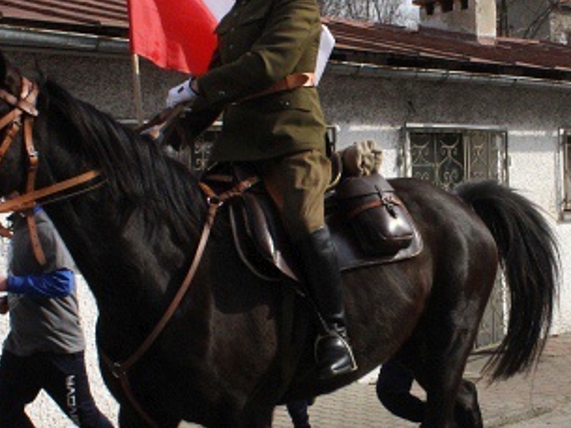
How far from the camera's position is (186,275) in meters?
3.82

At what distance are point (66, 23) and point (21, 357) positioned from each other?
258 centimetres

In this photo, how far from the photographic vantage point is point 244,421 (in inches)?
155

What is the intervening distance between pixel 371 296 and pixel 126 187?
1.33 metres

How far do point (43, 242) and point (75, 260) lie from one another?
2.15 m

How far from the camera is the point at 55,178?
3634 mm

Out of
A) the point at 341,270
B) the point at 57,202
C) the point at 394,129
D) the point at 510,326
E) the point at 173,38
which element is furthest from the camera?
the point at 394,129

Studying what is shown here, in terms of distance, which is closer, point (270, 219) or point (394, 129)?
point (270, 219)

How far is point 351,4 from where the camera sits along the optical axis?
30897 mm

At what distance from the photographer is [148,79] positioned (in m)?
8.37

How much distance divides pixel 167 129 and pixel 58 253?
2085 millimetres

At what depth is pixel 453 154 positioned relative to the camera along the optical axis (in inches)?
434

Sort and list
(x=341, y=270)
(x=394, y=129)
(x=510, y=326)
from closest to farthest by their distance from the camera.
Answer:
(x=341, y=270), (x=510, y=326), (x=394, y=129)

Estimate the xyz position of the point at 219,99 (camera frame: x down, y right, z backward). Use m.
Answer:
(-0.45, -0.25, -4.00)

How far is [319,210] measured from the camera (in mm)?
4203

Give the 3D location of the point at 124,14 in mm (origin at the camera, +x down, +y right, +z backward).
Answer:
(-1697, -1345, -8784)

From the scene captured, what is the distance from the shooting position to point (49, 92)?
3699 millimetres

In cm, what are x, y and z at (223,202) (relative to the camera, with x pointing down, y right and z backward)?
(-4, -24, -409)

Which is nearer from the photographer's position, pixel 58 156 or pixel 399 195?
pixel 58 156

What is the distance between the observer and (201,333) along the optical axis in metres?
3.81

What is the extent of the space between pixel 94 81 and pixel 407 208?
380cm

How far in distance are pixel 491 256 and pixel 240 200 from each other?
5.71 feet

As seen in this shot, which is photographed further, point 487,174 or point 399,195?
point 487,174
